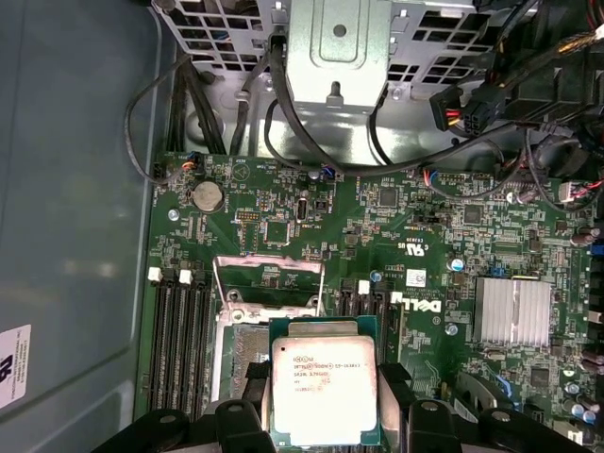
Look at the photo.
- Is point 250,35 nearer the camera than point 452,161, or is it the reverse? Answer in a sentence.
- The closer one is point 250,35.
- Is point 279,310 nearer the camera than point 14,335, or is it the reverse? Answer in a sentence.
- The closer one is point 14,335.
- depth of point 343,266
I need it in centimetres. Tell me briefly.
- Roughly 25.4 cm from the viewpoint.
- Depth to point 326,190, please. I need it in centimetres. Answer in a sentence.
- It's 25.6 cm away.
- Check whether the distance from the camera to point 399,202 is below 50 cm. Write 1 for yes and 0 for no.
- 1
